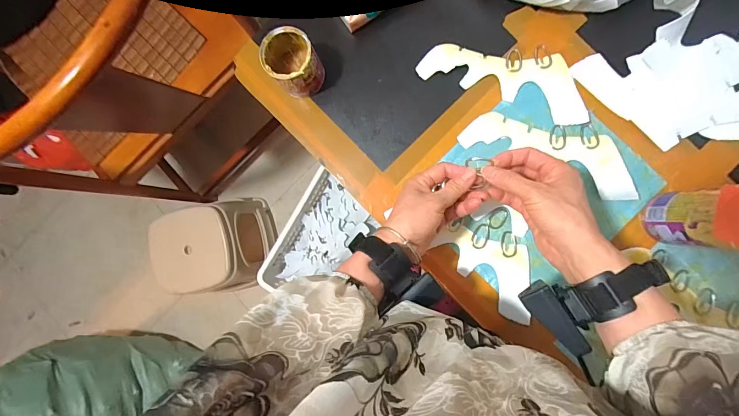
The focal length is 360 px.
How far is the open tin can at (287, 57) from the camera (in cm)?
47.2
